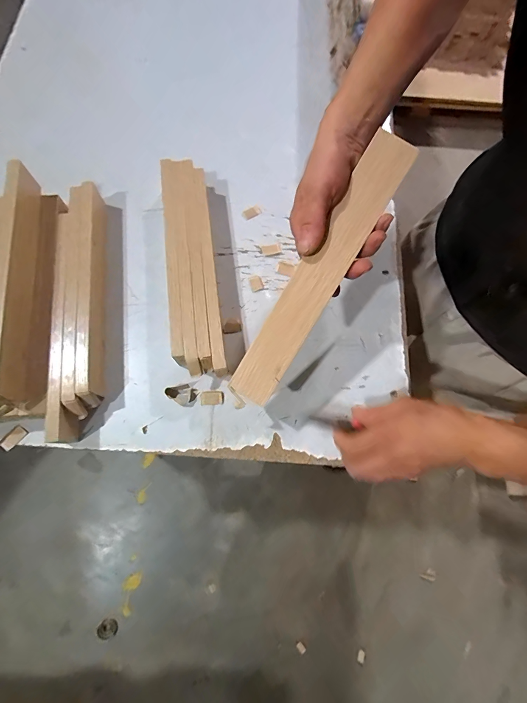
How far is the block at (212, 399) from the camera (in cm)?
42.3
